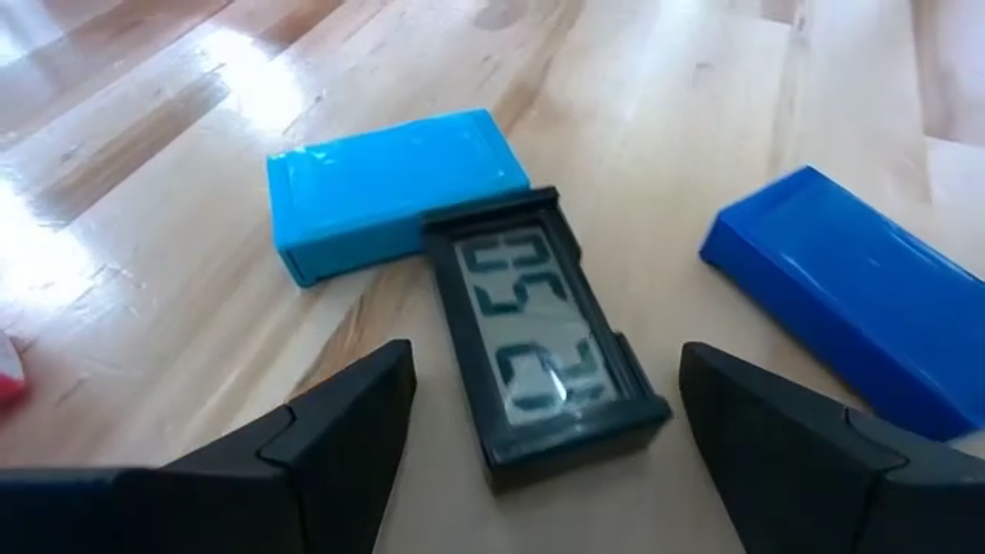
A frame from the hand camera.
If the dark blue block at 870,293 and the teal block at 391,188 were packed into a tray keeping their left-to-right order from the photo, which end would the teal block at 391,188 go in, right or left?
left
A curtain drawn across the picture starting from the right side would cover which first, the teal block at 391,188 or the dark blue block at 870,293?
the dark blue block
